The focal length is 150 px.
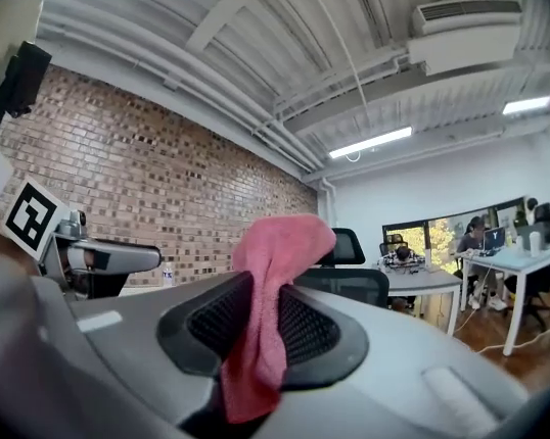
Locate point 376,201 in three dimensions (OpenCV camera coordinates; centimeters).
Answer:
(205.3, -31.3, 280.2)

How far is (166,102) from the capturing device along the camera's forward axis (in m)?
1.011

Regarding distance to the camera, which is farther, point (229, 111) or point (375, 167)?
point (375, 167)

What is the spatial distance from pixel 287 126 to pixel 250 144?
2.178 feet

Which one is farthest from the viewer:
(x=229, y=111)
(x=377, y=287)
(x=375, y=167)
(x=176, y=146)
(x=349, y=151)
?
(x=375, y=167)

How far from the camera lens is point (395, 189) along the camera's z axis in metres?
2.578

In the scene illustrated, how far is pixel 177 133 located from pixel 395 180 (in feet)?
11.789

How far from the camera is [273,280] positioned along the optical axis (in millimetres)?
106

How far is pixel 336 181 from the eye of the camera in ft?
10.799

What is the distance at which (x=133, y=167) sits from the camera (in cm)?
85.9

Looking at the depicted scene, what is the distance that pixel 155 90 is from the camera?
35.70 inches

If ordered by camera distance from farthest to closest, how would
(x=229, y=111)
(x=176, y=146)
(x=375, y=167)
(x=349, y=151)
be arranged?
1. (x=375, y=167)
2. (x=349, y=151)
3. (x=229, y=111)
4. (x=176, y=146)

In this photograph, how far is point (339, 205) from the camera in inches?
127.73

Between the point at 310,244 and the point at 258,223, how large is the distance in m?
0.044

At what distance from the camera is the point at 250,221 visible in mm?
1848

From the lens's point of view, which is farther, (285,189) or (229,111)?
(285,189)

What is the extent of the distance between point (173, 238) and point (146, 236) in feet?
0.696

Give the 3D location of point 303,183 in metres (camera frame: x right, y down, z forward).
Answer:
(0.591, -0.748, 3.117)

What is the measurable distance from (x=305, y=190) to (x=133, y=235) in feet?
9.627

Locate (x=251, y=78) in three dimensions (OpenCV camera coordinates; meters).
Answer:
(-0.247, -1.598, 1.305)

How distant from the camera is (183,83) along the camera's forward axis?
3.223ft

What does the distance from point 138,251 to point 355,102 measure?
2.232 meters

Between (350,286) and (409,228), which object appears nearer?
(350,286)
